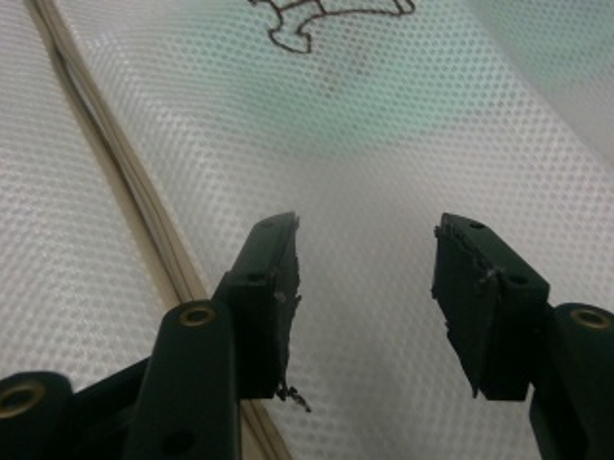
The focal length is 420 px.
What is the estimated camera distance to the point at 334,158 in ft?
0.59

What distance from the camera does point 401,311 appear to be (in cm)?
15.6

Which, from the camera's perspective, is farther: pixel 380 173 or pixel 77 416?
pixel 380 173

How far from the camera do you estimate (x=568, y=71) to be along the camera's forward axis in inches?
8.10

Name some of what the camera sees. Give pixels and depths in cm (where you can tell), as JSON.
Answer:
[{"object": "zipper", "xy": [121, 173], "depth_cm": 18.1}, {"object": "mesh", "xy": [419, 144]}]

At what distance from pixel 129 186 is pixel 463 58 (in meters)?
0.16

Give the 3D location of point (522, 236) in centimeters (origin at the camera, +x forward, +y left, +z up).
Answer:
(16.9, -9.0, -0.3)

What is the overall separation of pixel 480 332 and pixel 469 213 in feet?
0.35

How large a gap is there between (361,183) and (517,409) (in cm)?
10.2

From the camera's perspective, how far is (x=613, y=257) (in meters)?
0.16

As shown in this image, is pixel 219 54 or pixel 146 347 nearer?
pixel 146 347

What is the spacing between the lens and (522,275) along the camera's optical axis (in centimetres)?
7.4

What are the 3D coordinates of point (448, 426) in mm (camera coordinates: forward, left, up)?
(142, -49, -68)

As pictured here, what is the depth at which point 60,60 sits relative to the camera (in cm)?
20.3

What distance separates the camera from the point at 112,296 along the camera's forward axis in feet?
0.52

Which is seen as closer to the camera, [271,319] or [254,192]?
[271,319]

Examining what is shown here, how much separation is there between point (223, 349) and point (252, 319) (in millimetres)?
13

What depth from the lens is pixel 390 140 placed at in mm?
185
